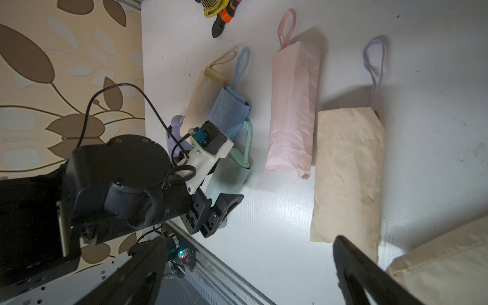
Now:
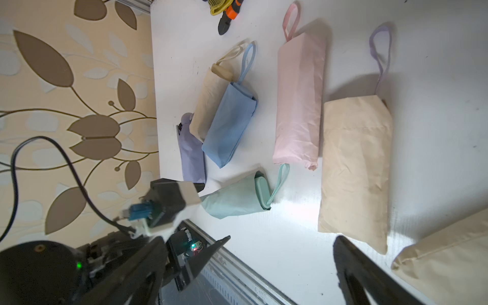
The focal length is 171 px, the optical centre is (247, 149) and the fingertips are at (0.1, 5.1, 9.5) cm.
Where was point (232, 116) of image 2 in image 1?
[225, 121]
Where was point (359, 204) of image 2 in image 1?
[351, 214]
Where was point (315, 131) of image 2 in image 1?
[309, 140]
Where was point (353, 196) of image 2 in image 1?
[346, 207]
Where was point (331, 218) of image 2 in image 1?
[324, 228]
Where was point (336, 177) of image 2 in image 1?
[329, 187]
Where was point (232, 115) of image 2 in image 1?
[225, 119]
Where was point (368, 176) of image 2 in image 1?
[361, 187]
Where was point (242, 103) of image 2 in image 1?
[235, 108]
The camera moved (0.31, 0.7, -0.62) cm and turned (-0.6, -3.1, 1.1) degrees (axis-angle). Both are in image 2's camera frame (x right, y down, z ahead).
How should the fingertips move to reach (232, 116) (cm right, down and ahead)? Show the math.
In image 1: (225, 121)
Lens distortion: small
Without the rotation = (225, 121) rotated by (0.6, 3.1, -1.1) degrees = (234, 120)
Shift in y = 120 - 116 = 4 px, too small to triangulate
Depth ≈ 33.1 cm
Right of the camera ≈ -2.9 cm
Down from the camera ≈ -5.9 cm
Offset = (right, down, depth) - fingertips = (-2.9, -5.9, 33.1) - (0.1, 5.1, 9.5) = (-3.0, -11.0, 23.6) cm
Would the fingertips close on that exact spot? no
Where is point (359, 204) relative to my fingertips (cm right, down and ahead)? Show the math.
In image 1: (351, 214)
Lens distortion: small
Without the rotation = (351, 214) rotated by (0.6, 3.1, -1.1) degrees = (365, 212)
Shift in y = 212 - 204 = 8 px, too small to triangulate
Depth ≈ 19.7 cm
Right of the camera ≈ 12.9 cm
Down from the camera ≈ 5.9 cm
Offset = (right, down, depth) - fingertips = (12.9, 5.9, 19.7) - (0.1, 5.1, 9.5) = (12.8, 0.8, 10.2) cm
Would the fingertips close on that exact spot? no
